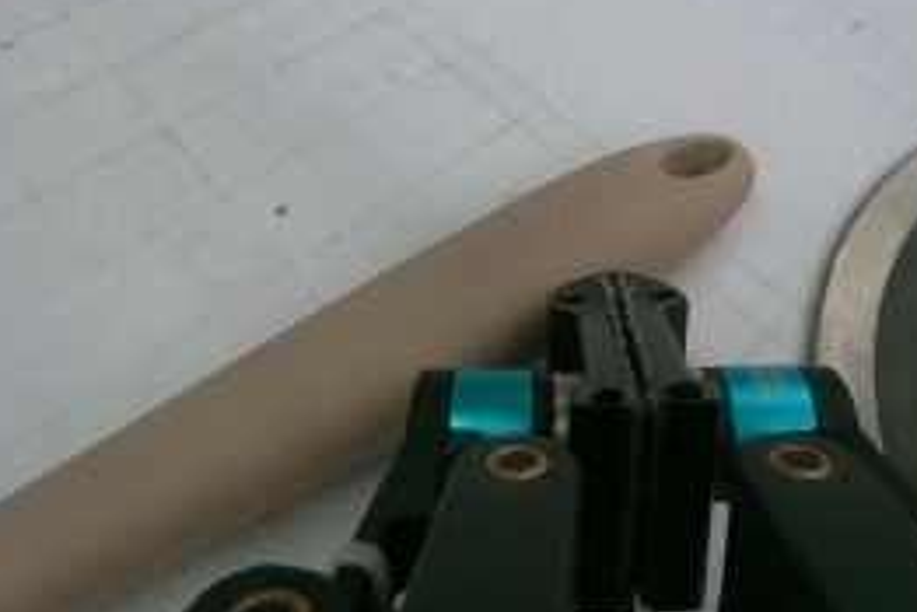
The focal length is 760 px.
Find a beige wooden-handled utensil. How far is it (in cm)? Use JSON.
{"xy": [292, 414], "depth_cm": 8.2}
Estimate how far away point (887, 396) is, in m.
0.108
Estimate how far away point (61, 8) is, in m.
0.147
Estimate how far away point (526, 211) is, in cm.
9.7
